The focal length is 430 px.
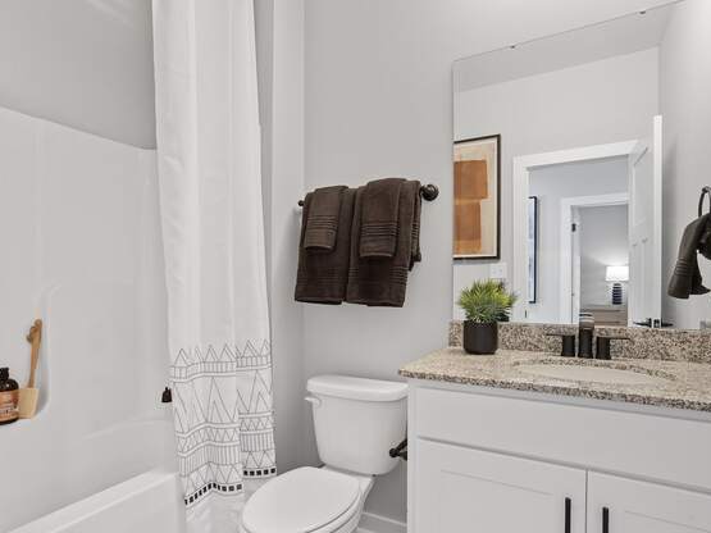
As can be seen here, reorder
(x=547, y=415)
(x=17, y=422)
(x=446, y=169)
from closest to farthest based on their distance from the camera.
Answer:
(x=547, y=415)
(x=17, y=422)
(x=446, y=169)

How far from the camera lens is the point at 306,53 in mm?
2046

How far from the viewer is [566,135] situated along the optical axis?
1.55m

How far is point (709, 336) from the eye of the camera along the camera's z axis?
134cm

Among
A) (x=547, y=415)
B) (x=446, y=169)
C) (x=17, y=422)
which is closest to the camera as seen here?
(x=547, y=415)

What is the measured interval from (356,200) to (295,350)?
755mm

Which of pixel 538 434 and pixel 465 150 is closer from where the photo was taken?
pixel 538 434

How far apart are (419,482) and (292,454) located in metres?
0.90

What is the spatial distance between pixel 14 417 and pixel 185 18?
137cm

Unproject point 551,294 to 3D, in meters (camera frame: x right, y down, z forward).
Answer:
(0.71, 0.10, 1.58)

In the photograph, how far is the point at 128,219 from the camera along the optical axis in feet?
5.72

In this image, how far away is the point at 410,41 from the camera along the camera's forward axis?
1.80 metres

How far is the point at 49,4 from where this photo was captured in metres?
1.56

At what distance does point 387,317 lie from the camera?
186 cm

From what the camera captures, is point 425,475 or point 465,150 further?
point 465,150

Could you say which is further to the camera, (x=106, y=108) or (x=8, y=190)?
(x=106, y=108)

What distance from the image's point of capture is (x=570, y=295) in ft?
5.11

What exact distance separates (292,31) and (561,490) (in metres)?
2.03

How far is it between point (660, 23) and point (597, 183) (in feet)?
1.75

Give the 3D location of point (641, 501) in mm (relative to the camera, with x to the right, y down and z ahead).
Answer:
(639, 527, 985)

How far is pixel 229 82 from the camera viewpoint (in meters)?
1.50

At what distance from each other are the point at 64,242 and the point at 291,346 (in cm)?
98

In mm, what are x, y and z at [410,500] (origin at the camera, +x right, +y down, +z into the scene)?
(158, 674, 1251)
